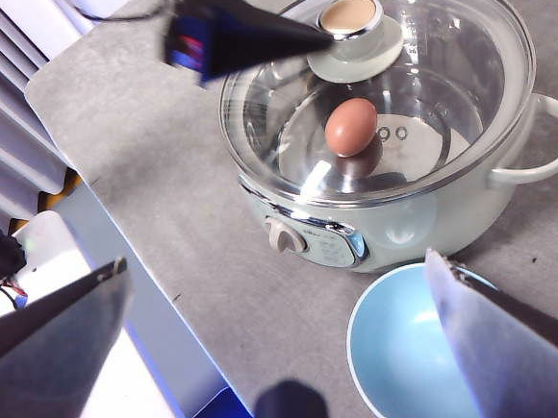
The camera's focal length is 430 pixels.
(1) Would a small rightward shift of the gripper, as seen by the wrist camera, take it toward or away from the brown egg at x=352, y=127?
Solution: Toward
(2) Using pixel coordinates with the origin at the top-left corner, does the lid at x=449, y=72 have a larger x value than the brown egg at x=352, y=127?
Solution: Yes
